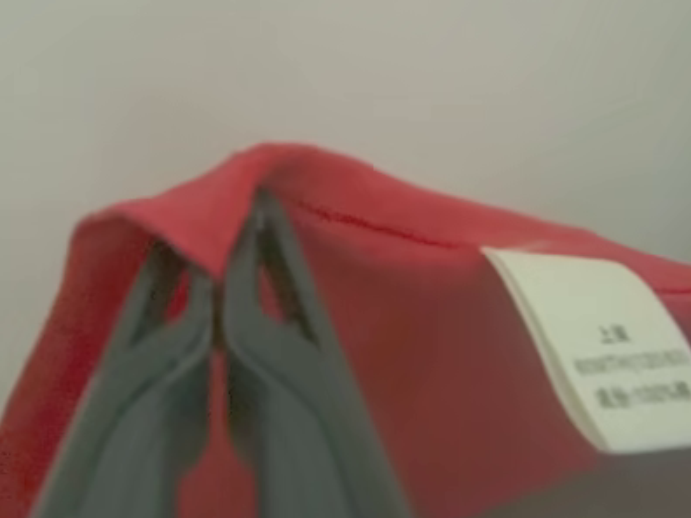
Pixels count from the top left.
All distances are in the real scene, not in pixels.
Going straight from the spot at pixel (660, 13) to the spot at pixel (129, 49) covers 34 cm.
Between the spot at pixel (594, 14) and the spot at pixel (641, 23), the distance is 4 cm.
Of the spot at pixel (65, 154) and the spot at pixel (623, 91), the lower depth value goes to the spot at pixel (65, 154).
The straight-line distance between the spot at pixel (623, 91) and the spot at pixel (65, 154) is 35 cm.
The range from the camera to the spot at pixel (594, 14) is 51 cm.
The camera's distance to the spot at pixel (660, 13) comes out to 54 cm.
